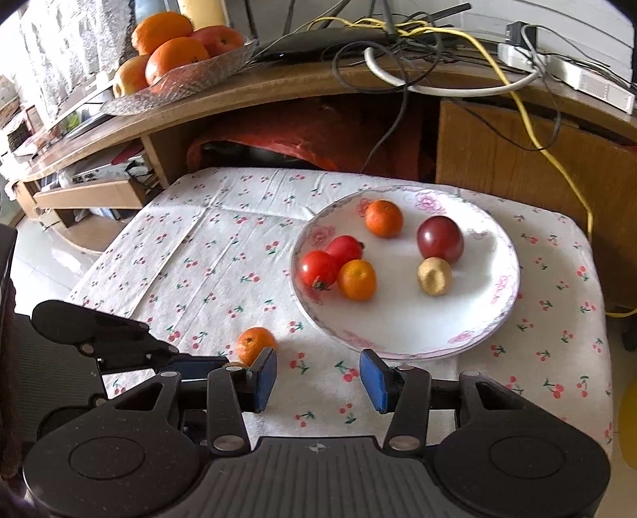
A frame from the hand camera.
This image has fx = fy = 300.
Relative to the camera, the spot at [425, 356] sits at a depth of 6.5 inches.
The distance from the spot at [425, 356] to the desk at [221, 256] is 9.0 inches.
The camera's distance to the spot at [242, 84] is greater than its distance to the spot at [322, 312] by 3.1 inches.
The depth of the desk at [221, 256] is 12.1 inches.
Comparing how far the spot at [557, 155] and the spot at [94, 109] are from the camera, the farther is the spot at [94, 109].
